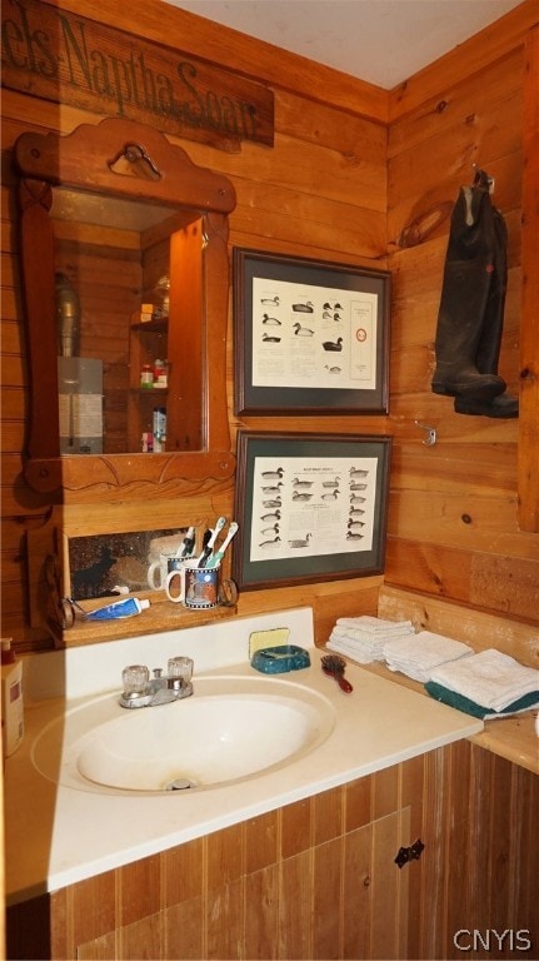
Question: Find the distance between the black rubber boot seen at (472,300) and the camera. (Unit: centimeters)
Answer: I'd say 151 centimeters.

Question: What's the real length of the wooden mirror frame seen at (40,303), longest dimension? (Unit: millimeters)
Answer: 627 millimeters.

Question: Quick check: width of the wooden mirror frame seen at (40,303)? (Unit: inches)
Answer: Around 14 inches across.

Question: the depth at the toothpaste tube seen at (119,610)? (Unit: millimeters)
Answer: Looks like 1502 millimeters.

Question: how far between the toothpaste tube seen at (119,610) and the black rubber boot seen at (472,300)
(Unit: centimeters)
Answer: It's about 82 centimeters.

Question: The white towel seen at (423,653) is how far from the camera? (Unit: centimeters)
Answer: The camera is 162 centimeters from the white towel seen at (423,653).

